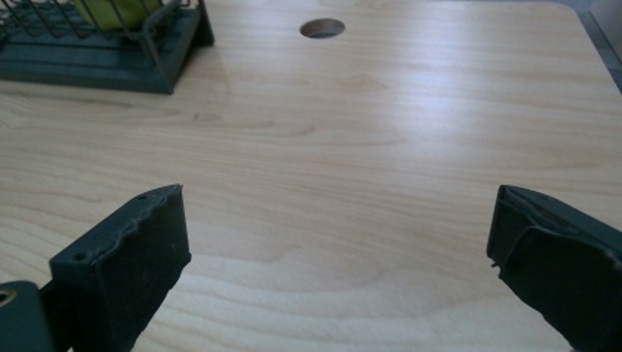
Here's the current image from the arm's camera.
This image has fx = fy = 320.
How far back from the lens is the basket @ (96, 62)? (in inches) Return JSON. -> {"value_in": 11.7}
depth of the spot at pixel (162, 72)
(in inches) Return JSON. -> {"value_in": 10.9}
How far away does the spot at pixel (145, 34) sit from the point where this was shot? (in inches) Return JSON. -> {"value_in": 10.0}
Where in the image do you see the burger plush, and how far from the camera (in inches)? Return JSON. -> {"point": null, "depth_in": null}
